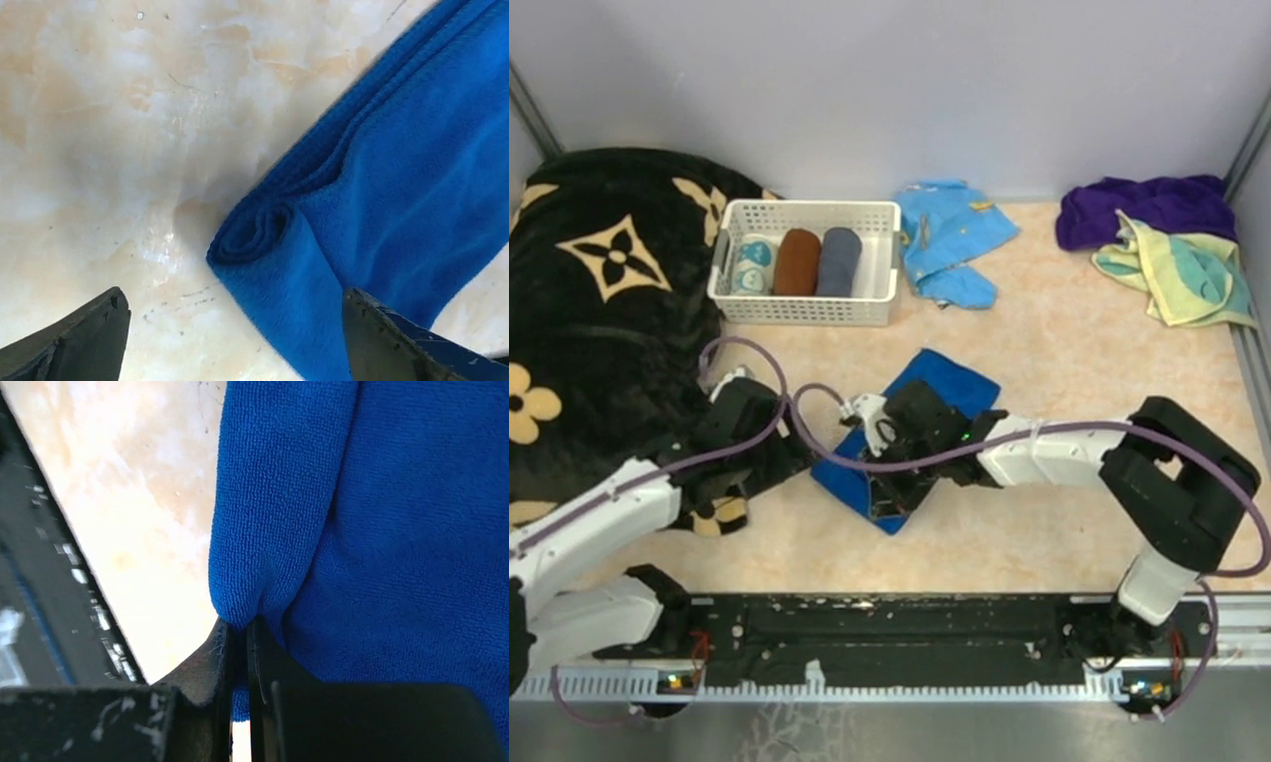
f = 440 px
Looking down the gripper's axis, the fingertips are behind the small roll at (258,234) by 0.041 m.
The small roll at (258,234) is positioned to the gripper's right.
